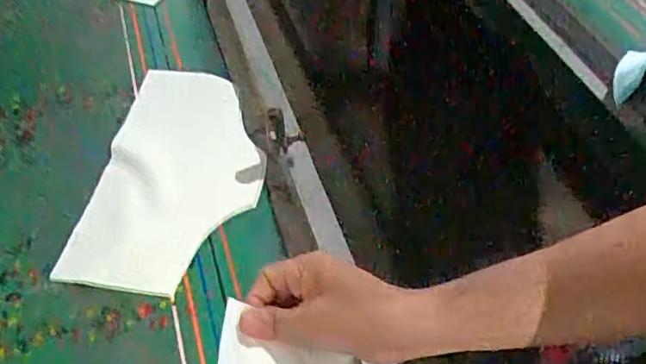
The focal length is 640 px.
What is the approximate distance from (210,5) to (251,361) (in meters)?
0.618

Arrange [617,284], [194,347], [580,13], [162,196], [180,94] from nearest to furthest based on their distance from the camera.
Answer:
[617,284]
[194,347]
[162,196]
[180,94]
[580,13]

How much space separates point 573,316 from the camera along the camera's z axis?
1.493ft

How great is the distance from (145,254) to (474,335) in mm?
355

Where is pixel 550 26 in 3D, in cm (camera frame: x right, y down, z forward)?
(31.7, -21.6, 89.5)

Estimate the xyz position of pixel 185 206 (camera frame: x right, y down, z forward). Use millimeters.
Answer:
(-153, 27, 715)

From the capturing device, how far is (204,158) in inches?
29.36

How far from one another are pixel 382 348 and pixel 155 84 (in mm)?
499

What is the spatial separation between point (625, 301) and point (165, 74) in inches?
24.20

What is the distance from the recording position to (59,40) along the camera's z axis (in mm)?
812

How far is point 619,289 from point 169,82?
59.6 centimetres

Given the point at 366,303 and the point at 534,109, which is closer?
the point at 366,303

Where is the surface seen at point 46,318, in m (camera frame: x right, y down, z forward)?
(-0.262, 0.129, 0.609)

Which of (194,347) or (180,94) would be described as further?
(180,94)

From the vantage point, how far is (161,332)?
596mm

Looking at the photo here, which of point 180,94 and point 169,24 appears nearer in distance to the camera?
point 180,94

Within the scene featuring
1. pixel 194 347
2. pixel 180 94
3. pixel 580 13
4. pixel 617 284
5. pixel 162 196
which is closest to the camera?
pixel 617 284

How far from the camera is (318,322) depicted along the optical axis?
0.468 metres

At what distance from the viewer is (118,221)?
2.232ft

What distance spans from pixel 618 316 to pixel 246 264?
0.397 metres

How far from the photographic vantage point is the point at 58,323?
0.605 m

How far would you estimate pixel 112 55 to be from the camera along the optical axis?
32.48 inches

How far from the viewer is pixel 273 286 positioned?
48.7 centimetres
